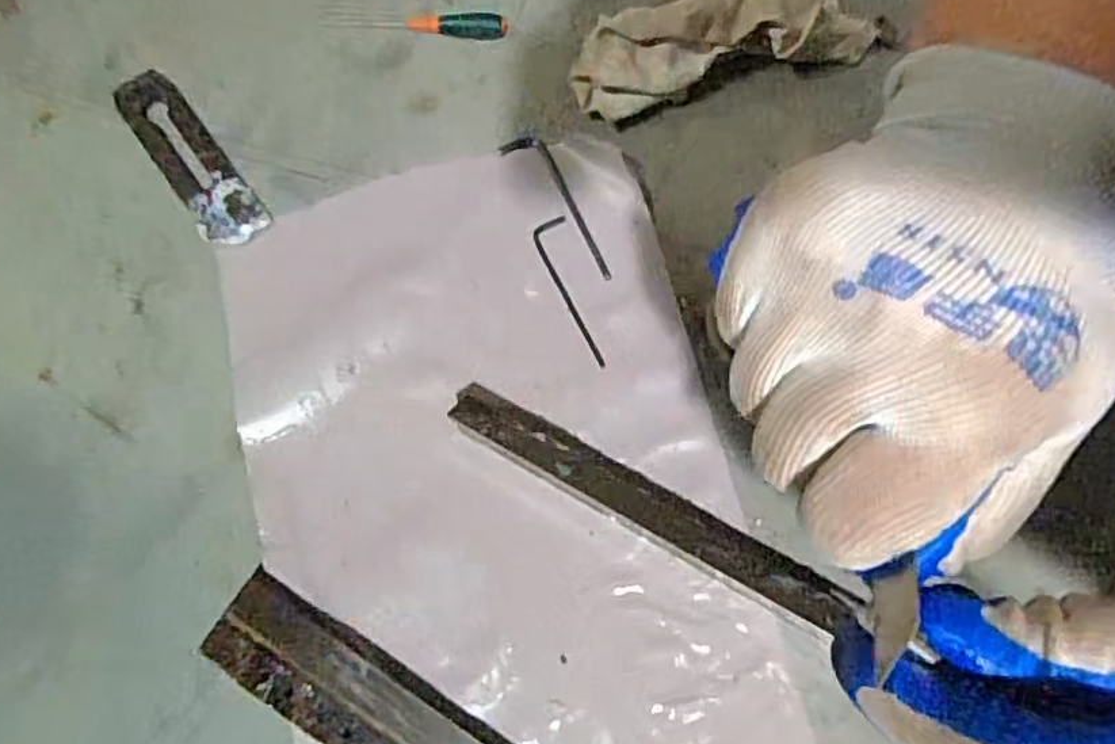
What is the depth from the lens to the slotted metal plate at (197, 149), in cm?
57.2
